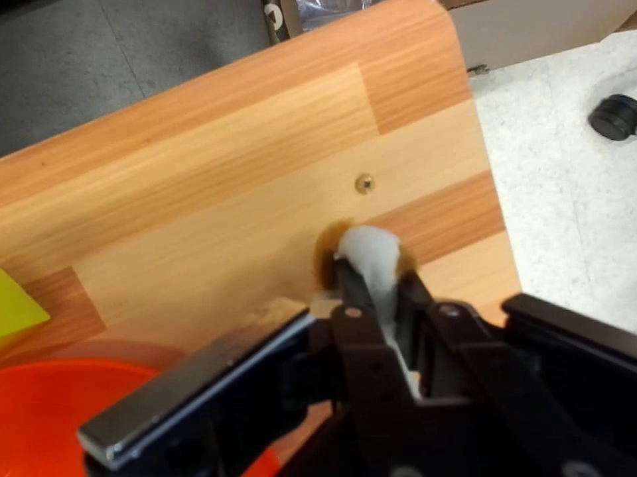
| plush toy position in the image | <371, 251> |
